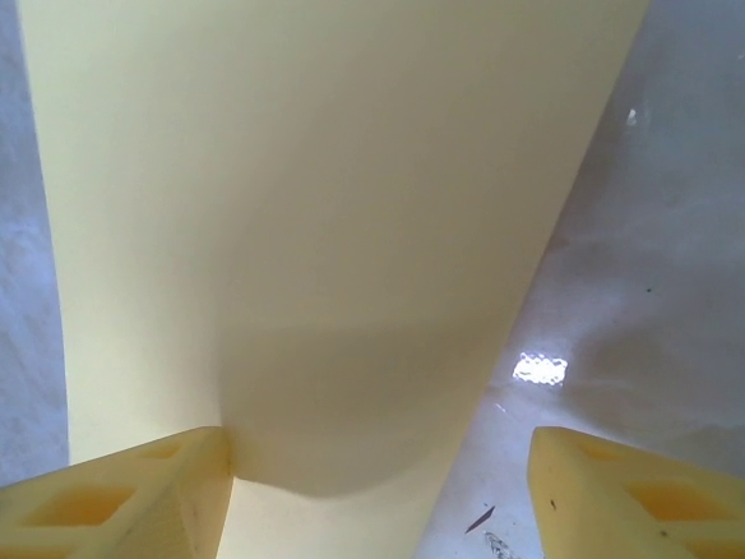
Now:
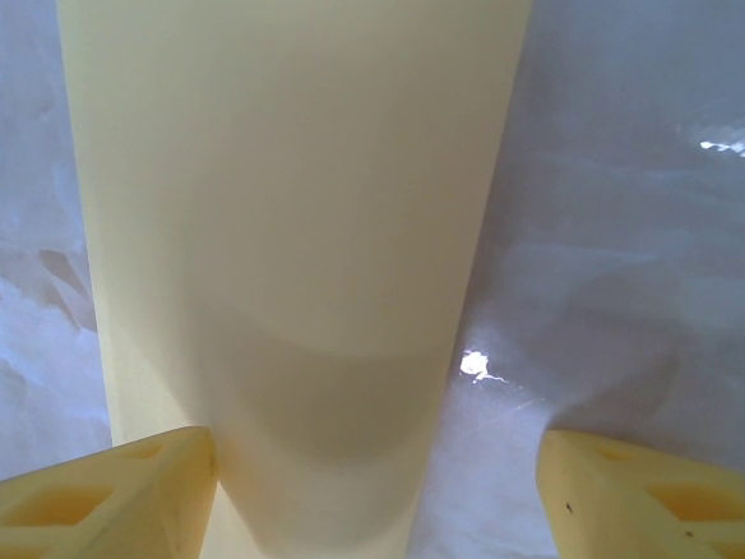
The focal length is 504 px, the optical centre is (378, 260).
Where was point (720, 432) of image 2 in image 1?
[615, 204]
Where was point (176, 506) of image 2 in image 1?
on the gripper
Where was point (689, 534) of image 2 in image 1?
on the gripper
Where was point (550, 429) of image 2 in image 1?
moved
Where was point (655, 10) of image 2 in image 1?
out of view
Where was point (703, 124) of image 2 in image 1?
out of view
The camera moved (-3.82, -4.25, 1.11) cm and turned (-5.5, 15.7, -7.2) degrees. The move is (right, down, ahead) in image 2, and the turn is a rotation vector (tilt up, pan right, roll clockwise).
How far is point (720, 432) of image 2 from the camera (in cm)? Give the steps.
Match in image 1: (615, 204)
Lens distortion: small
With the camera's turn undone = (615, 204) rotated by (5.5, -15.7, 7.2) degrees = (472, 181)
Disparity in y = 181 - 432 = -251 px
Pixels from centre = 181 - 260 = -79 px
Depth = (focal length · move down - pixels from centre · move ahead) / disparity = (504 · (-4.25) - (-79) · 1.11) / (-251) = (-2142 - (-87.69)) / (-251) = -2054.31 / (-251) = 8.2 cm
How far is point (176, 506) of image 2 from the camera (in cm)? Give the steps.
Match in image 1: it moves with the camera, so can't triangulate
Depth ≈ 7.7 cm
